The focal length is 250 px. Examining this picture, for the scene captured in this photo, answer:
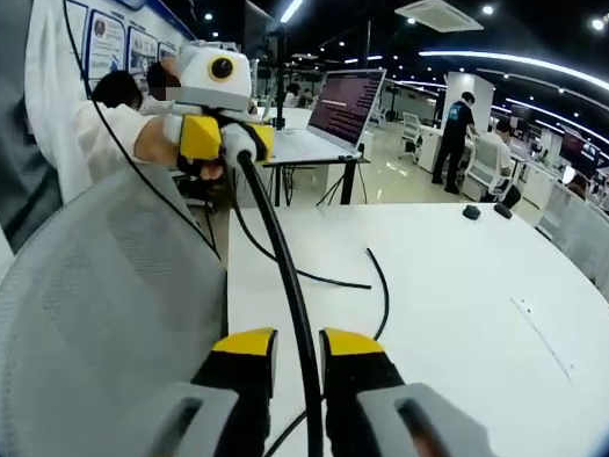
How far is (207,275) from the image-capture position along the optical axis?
369 mm

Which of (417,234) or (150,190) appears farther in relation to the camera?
(417,234)

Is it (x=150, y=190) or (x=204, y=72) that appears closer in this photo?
(x=204, y=72)

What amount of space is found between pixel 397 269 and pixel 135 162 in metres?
0.497

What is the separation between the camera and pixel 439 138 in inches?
141.89

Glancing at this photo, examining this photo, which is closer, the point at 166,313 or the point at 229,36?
the point at 166,313

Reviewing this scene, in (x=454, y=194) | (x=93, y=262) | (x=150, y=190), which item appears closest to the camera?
(x=93, y=262)

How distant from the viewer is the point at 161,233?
289mm

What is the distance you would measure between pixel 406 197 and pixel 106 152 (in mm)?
3178

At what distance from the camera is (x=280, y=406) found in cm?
23.4

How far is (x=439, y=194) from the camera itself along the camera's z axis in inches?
126.88

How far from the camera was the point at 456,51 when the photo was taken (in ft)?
11.139

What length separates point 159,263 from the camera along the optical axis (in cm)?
26.9

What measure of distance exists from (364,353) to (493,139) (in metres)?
3.146

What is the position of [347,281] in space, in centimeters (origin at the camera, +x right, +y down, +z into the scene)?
(7.8, 9.7, 43.8)

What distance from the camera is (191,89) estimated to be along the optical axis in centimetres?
18.4

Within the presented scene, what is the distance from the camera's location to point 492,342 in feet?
1.003

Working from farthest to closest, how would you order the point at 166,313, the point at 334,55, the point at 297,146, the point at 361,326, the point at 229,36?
the point at 334,55 → the point at 229,36 → the point at 297,146 → the point at 361,326 → the point at 166,313

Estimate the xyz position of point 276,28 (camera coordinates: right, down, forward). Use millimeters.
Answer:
(-197, -1445, 1331)

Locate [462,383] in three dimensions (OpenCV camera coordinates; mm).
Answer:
(232, 229, 250)

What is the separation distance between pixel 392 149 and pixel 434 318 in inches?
203.87

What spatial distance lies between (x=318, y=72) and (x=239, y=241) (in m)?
5.250

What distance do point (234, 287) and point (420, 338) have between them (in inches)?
12.54
